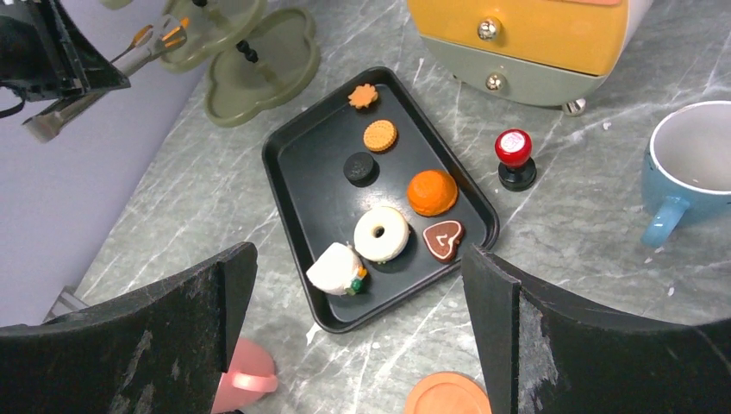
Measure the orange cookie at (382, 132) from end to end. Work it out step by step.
Real span: about 4.9 cm
Endpoints: (367, 148), (392, 123)
Span in the image = sqrt((392 - 367)^2 + (148 - 123)^2) = 35 px
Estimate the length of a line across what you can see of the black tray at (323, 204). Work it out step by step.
Real span: about 24.0 cm
Endpoints: (291, 250), (446, 146)
Span in the image = sqrt((446 - 291)^2 + (250 - 146)^2) = 187 px
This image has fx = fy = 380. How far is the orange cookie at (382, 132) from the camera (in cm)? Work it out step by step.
Distance from the camera = focal length * real span / span in the image = 380 * 4.9 / 35 = 53.2 cm
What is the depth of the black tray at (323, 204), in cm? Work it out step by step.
Distance from the camera = focal length * real span / span in the image = 380 * 24.0 / 187 = 48.8 cm
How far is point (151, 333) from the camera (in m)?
0.079
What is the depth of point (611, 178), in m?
0.396
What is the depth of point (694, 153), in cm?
32.7
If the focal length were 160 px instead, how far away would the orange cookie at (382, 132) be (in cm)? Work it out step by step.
Distance from the camera = focal length * real span / span in the image = 160 * 4.9 / 35 = 22.4 cm
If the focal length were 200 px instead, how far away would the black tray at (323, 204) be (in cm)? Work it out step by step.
Distance from the camera = focal length * real span / span in the image = 200 * 24.0 / 187 = 25.7 cm
